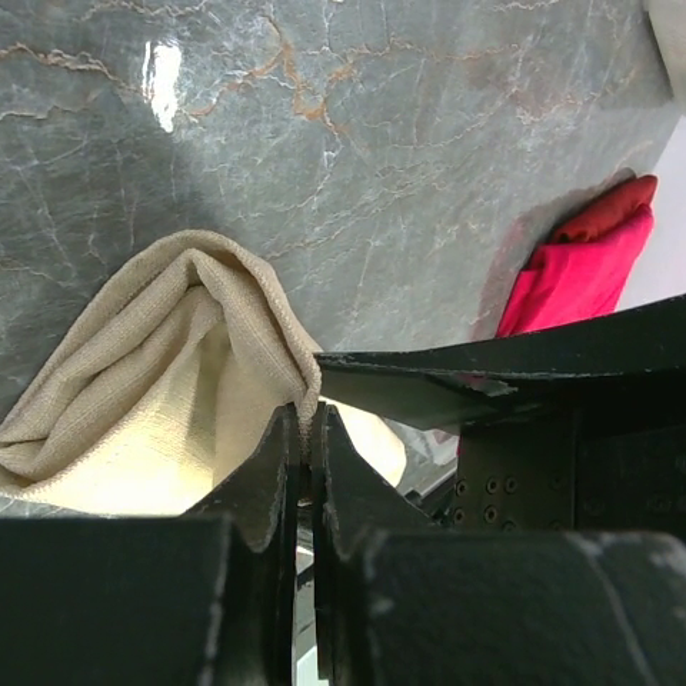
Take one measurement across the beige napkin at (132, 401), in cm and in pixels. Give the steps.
Actual size ≈ 9.7 cm
Opposite edges: (0, 488), (286, 300)
Apparent size = √((286 − 0)² + (488 − 300)²) = 342 px
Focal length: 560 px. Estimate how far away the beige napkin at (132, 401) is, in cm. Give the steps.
Distance from the camera = focal length × actual size ÷ apparent size = 560 × 9.7 ÷ 342 = 15.9 cm
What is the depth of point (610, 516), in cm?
15.0
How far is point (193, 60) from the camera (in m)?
0.146
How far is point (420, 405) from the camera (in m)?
0.182
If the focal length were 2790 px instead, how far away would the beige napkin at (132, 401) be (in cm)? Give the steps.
Distance from the camera = focal length × actual size ÷ apparent size = 2790 × 9.7 ÷ 342 = 79.1 cm
